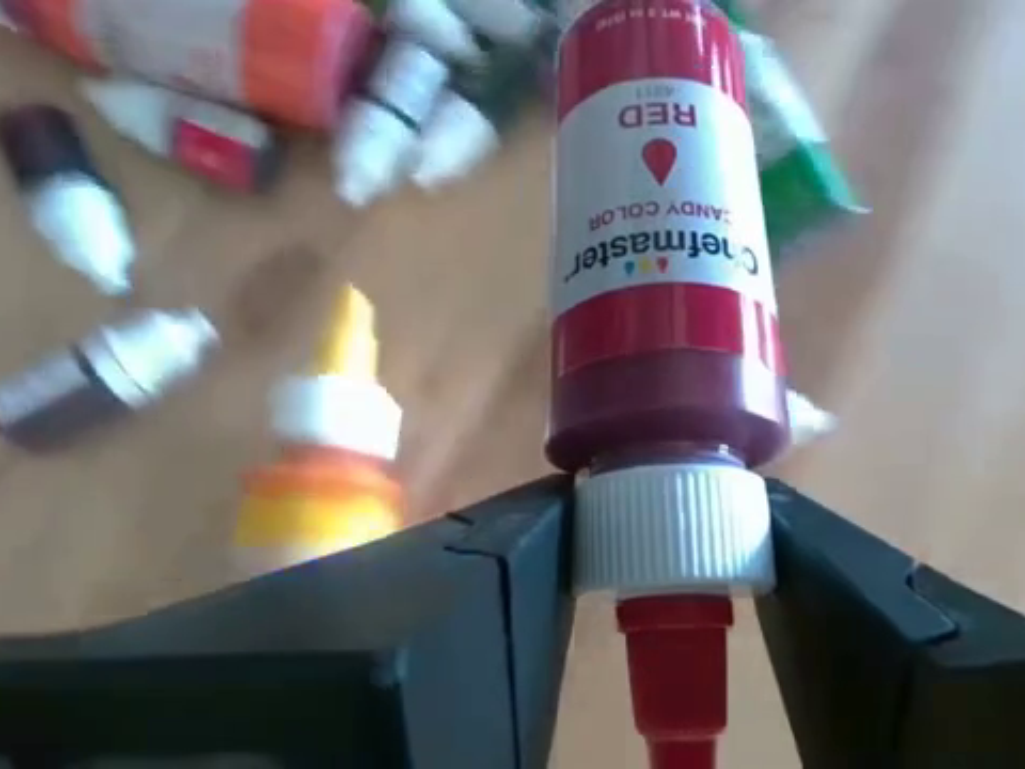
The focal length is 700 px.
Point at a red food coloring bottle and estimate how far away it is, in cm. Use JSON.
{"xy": [660, 238], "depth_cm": 9.8}
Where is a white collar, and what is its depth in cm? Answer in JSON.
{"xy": [675, 526], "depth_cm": 8.5}
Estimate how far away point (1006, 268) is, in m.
0.241
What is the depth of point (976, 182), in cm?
24.6
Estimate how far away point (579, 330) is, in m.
0.099
